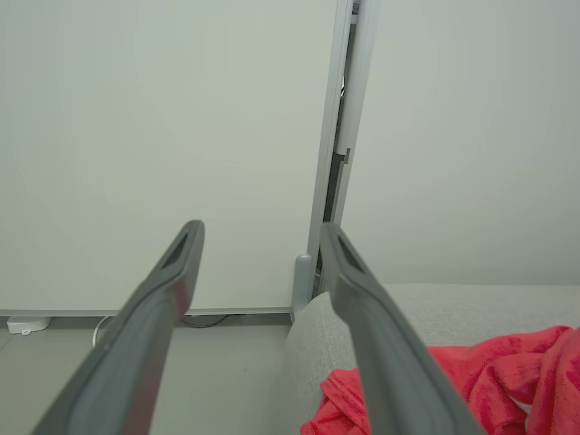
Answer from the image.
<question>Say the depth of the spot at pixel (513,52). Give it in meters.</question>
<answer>0.596 m</answer>
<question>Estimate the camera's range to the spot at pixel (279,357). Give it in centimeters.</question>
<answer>73.3 cm</answer>
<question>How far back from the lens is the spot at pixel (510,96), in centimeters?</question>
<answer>63.4 cm</answer>
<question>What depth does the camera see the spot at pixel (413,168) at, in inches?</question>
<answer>26.6 in</answer>
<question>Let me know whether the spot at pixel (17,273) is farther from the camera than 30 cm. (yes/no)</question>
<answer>Yes</answer>
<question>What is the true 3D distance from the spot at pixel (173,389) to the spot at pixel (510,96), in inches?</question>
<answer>37.5 in</answer>
